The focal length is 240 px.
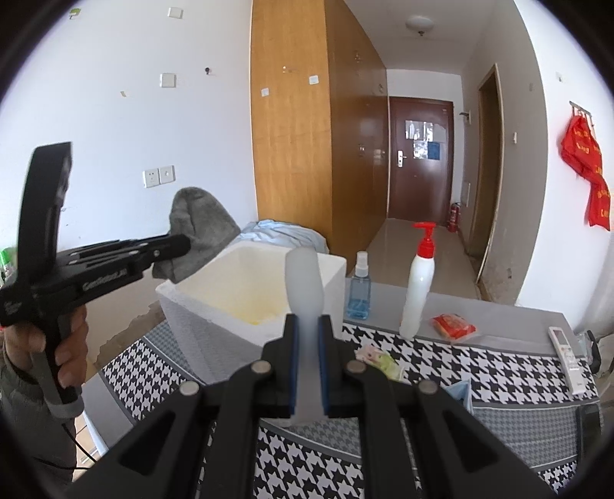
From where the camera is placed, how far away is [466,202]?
2609mm

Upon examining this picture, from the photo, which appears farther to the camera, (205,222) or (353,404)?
(205,222)

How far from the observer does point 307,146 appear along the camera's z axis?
1.324m

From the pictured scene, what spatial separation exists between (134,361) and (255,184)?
1.494 m

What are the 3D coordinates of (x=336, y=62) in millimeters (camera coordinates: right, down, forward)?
(191, -1300, 1120)

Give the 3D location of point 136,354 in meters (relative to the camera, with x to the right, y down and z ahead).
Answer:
(-0.320, 0.176, 0.329)

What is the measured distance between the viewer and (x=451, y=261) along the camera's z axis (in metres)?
2.228

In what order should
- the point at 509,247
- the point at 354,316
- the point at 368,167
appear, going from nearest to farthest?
the point at 354,316
the point at 509,247
the point at 368,167

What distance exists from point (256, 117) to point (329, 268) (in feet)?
5.025

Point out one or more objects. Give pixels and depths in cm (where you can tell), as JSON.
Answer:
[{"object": "small green packet", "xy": [383, 360], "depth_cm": 29.4}, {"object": "remote", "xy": [566, 349]}, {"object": "pale translucent soft tube", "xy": [305, 283], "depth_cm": 13.7}, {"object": "red packet", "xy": [452, 326], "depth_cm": 35.1}, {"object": "foam box", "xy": [199, 318], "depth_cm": 19.8}, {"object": "white pump bottle", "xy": [418, 287], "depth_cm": 32.5}]

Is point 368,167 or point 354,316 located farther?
point 368,167

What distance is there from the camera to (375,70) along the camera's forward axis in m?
2.022

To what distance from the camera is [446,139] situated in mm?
2747

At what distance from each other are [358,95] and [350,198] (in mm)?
925

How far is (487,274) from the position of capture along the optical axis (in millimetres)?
1564

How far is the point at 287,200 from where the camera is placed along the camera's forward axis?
1.555m

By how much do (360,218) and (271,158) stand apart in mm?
1031

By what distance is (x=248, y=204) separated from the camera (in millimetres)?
1593
